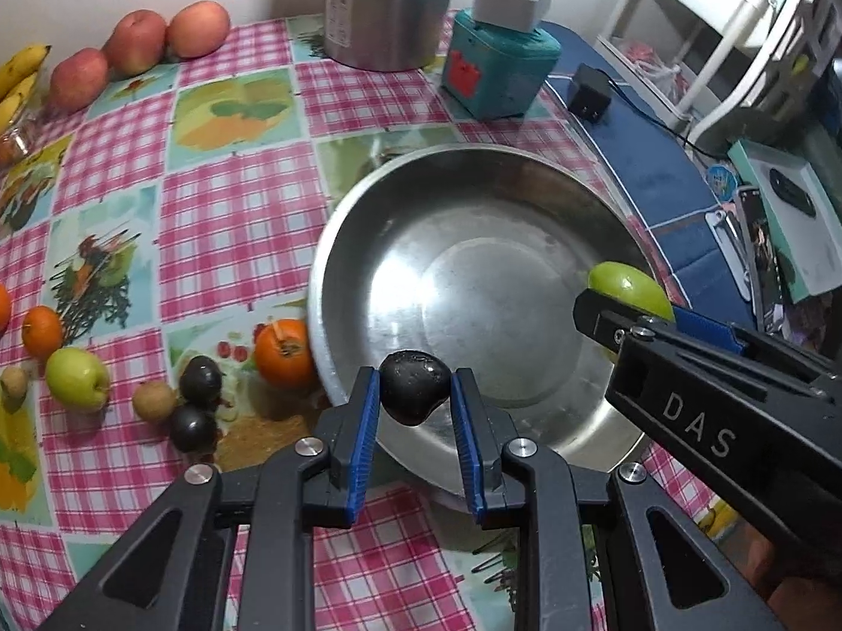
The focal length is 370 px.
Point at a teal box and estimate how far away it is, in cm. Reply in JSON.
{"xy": [497, 66], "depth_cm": 25.1}
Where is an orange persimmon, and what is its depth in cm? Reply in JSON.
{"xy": [283, 351], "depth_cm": 16.8}
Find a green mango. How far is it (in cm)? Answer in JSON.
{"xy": [629, 284], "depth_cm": 13.3}
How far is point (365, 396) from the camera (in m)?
0.098
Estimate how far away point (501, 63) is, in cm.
24.8
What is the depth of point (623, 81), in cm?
42.4
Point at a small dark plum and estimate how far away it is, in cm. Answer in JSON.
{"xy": [414, 395], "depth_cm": 11.7}
